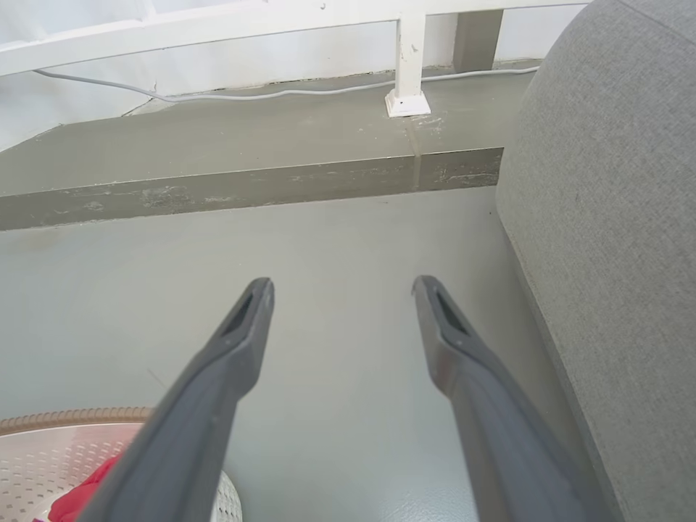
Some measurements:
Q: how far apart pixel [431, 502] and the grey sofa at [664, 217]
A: About 0.293 meters
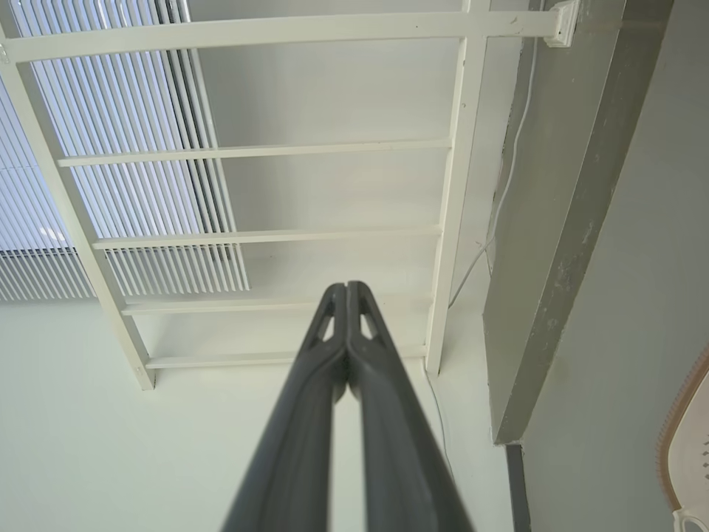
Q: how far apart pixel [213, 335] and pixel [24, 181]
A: About 0.683 meters
